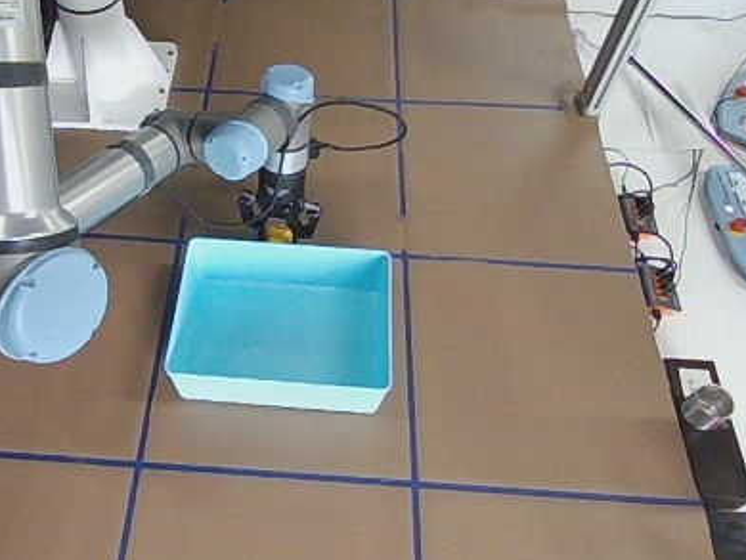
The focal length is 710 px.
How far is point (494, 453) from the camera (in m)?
1.03
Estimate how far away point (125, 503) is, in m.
0.99
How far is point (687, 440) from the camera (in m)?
1.05
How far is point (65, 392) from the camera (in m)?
1.09
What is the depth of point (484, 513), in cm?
98.3
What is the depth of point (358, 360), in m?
1.12
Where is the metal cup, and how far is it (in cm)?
(708, 406), 109.3 cm
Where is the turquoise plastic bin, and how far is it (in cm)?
(291, 325), 114.9 cm
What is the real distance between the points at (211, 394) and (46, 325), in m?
0.44
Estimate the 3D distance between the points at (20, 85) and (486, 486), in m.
0.80
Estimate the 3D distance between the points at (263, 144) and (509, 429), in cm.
55.9
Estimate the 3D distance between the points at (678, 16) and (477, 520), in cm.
149.9
